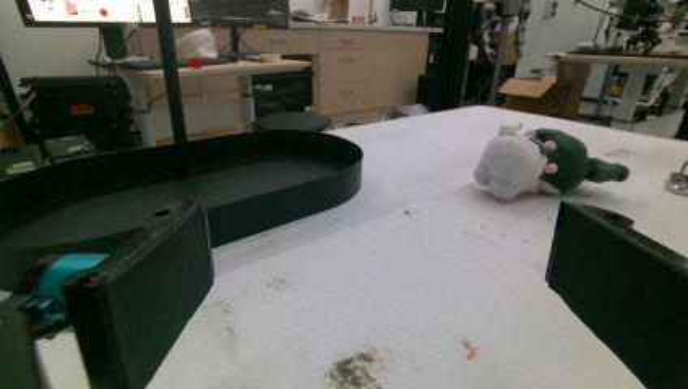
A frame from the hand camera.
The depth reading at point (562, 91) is 7 ft.
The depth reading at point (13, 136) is 6 ft.
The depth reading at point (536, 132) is 1 ft.
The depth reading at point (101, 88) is 7 ft.
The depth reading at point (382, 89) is 11 ft.
